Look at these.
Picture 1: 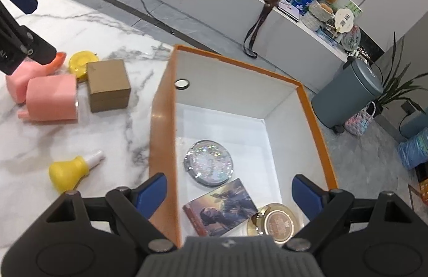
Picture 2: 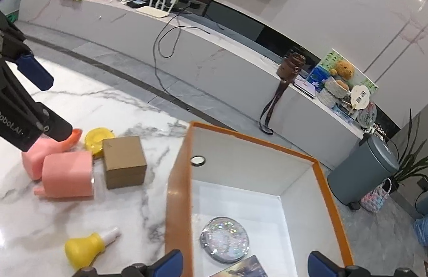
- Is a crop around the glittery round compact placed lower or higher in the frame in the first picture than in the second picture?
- Higher
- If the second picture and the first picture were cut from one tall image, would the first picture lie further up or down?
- Down
